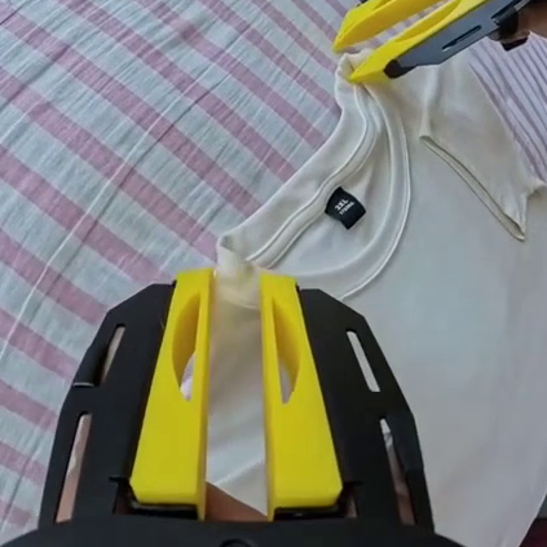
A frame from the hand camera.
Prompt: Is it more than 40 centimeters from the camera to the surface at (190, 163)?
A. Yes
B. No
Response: B.

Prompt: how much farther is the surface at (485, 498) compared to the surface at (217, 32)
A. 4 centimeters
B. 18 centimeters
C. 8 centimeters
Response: B.

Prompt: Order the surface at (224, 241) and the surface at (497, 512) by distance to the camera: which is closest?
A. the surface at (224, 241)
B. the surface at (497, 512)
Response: A.

